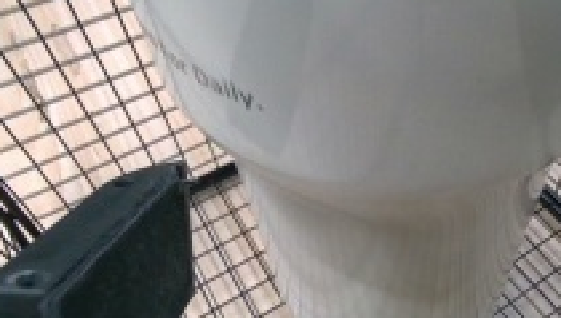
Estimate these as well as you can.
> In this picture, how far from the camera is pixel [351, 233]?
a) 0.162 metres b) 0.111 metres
b)
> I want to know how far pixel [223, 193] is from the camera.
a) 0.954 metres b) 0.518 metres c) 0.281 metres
c)
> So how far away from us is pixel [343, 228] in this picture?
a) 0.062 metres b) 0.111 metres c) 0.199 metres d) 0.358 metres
b)
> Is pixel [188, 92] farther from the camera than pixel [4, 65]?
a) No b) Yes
a)
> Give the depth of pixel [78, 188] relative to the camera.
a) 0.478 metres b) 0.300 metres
b)
